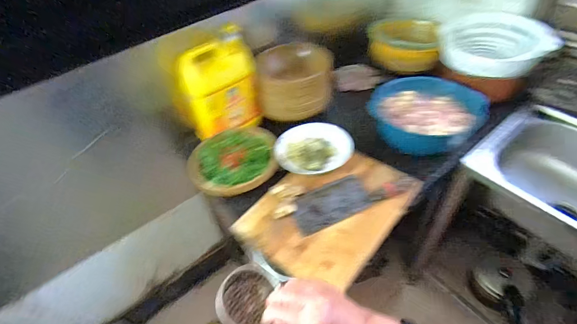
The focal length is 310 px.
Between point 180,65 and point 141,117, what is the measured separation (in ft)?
1.050

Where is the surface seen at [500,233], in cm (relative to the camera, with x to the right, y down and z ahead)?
(79.1, 26.6, 117.1)

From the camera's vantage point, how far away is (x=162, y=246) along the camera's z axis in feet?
3.879

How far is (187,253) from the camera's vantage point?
48.05 inches

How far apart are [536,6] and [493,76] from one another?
0.197 m

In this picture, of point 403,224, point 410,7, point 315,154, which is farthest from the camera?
point 403,224

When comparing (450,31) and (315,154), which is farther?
(450,31)

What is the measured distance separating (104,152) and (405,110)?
3.057 feet

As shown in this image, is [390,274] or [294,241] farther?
[390,274]

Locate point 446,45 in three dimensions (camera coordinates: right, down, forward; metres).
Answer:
(0.525, -0.389, 1.031)

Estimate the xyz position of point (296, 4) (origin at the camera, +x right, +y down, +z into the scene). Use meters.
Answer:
(0.026, -0.565, 1.100)

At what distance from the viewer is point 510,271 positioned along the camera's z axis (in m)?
1.164

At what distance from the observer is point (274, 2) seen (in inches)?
42.57

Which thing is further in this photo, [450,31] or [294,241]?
[450,31]

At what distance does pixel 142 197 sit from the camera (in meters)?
1.118

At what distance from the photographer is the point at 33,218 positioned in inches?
34.63

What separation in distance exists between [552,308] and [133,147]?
1522 mm

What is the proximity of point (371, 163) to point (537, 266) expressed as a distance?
2.710 ft

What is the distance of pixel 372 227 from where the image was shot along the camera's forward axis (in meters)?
0.667

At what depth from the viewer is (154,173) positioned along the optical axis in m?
1.097

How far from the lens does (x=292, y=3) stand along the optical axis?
109.4 centimetres

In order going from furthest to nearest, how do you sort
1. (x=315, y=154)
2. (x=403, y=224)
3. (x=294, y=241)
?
(x=403, y=224) > (x=315, y=154) > (x=294, y=241)

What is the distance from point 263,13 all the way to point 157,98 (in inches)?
18.80
